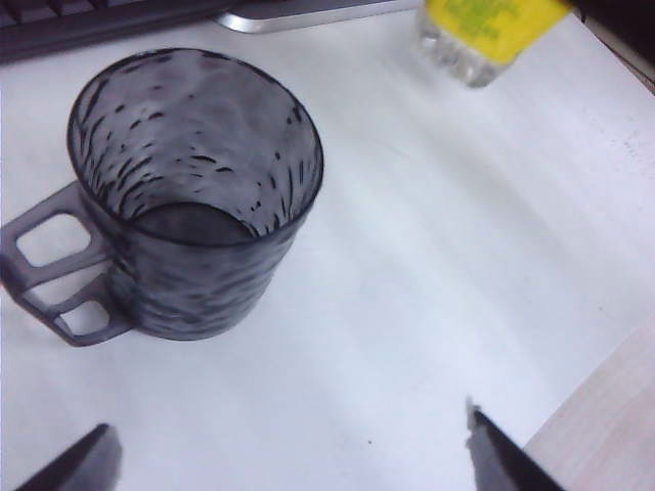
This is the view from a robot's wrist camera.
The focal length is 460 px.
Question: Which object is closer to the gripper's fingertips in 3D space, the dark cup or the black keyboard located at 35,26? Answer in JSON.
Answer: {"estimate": "dark cup"}

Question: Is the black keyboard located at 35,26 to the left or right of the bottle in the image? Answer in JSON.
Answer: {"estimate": "left"}

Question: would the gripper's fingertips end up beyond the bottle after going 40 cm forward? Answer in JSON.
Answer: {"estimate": true}

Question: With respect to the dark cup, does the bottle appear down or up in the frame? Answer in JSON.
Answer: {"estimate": "up"}

